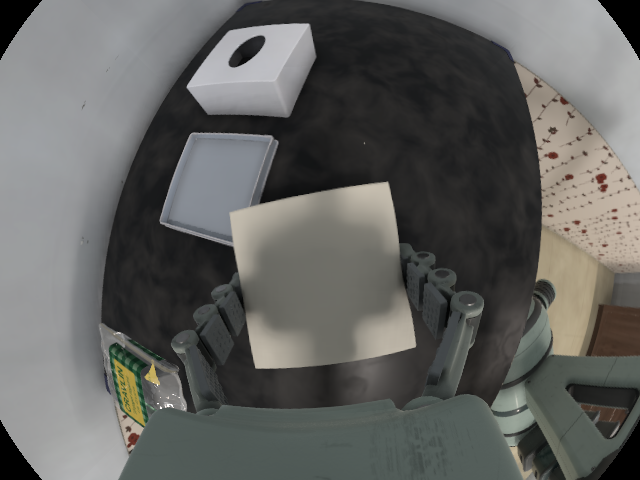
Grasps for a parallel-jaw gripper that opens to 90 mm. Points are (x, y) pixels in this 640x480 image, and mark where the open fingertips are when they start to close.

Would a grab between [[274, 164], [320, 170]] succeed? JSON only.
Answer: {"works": false, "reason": "misses"}

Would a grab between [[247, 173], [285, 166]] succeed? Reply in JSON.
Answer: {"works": true}

